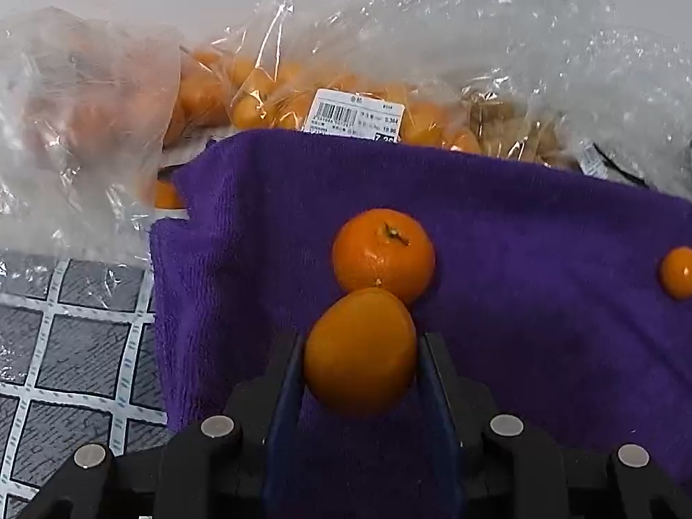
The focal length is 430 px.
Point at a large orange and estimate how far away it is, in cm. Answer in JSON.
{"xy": [361, 350], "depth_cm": 10.6}
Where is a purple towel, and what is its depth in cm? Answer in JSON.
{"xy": [547, 303], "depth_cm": 20.4}
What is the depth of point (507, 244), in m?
0.232
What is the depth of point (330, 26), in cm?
26.7
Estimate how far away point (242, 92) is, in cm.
26.1
